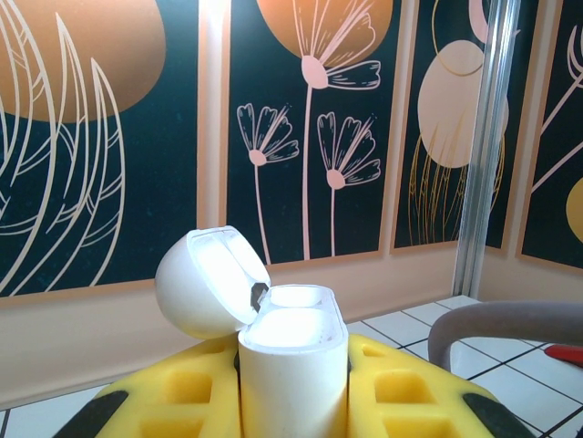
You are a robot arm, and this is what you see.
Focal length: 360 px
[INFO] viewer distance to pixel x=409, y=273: 750 millimetres
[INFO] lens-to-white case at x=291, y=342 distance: 68 millimetres
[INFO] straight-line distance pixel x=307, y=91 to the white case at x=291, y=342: 529 millimetres
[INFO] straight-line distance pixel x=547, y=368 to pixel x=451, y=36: 598 millimetres
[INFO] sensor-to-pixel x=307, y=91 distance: 549 millimetres
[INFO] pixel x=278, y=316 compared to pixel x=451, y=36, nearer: Pixel x=278, y=316
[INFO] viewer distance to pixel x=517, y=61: 725 millimetres
